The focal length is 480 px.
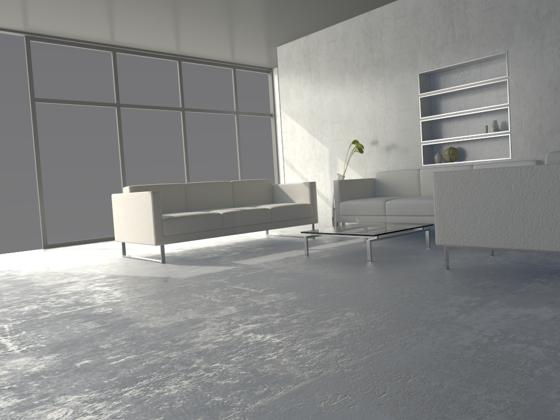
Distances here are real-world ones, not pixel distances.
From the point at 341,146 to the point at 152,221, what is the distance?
2.93 metres

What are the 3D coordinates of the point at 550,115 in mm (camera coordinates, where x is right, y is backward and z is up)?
(2359, -4222, 826)

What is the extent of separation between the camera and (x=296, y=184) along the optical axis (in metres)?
5.20

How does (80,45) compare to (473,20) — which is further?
(80,45)

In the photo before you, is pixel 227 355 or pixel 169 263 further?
pixel 169 263

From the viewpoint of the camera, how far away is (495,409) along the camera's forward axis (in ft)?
3.84

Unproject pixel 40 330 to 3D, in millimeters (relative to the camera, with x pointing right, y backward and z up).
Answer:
(-1053, -2135, -531)

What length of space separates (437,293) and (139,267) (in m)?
2.35

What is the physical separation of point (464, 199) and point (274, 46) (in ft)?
15.4

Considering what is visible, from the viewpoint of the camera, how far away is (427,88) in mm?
5262

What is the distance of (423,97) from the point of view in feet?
17.1

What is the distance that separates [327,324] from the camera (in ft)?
6.44

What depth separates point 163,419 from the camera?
1.23 meters

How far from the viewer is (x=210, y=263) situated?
12.3 feet

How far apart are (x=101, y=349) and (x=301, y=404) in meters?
0.91

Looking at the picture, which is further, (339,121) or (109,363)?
(339,121)

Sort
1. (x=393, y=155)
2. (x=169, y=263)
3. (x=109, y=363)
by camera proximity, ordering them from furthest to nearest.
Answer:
(x=393, y=155), (x=169, y=263), (x=109, y=363)

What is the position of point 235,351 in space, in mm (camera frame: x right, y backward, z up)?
(-155, -1702, -496)

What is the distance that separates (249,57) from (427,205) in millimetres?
4082

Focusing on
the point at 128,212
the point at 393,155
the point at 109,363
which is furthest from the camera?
the point at 393,155

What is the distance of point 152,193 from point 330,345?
8.34 feet

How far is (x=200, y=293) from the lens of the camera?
2.70 meters

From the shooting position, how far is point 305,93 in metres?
6.42
